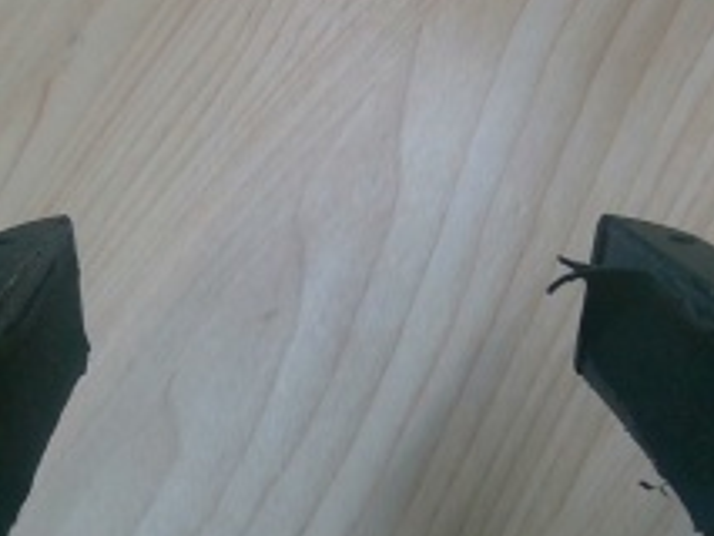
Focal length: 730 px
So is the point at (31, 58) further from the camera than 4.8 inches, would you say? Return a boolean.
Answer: True
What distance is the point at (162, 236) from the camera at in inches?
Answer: 7.3 inches
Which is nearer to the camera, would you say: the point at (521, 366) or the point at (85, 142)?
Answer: The point at (521, 366)
